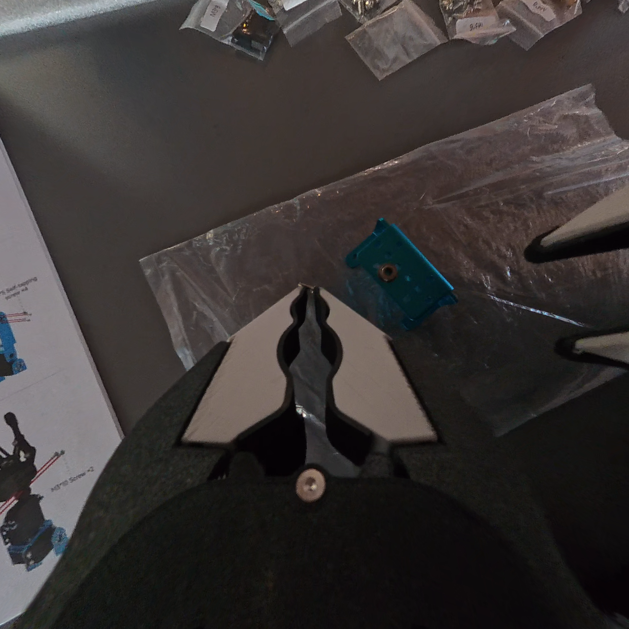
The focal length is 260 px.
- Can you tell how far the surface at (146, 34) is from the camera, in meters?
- 0.175 meters
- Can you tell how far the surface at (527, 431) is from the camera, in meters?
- 0.148 meters
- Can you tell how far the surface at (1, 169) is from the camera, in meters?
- 0.159 meters
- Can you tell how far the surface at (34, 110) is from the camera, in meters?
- 0.165 meters
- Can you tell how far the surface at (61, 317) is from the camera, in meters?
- 0.149 meters
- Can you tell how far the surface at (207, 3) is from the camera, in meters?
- 0.174 meters
